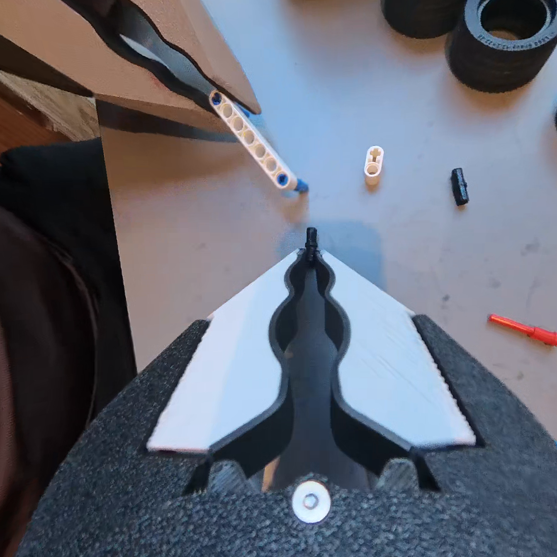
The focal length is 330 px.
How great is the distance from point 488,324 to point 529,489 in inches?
3.57

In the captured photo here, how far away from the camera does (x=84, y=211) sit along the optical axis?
1.062ft

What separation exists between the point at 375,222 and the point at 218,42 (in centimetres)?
9.9

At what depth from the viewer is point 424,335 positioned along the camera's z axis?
0.086 m

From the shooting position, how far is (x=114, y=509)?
56mm

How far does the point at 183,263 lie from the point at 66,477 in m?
0.118

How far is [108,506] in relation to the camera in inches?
2.24

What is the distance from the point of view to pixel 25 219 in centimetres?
32.2

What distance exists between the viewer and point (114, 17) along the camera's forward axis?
20.9 cm

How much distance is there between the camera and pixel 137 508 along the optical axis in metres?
0.056

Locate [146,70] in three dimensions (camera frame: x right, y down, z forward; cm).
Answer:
(-5.3, -8.6, 14.8)

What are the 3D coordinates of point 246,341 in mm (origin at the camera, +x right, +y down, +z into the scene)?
(-8, 17, 89)

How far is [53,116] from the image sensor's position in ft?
2.460

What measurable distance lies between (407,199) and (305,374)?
9.2 cm

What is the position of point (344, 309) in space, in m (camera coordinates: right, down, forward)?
(0.020, 0.009, 0.098)

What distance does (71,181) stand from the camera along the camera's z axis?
1.106ft

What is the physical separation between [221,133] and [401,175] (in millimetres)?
97
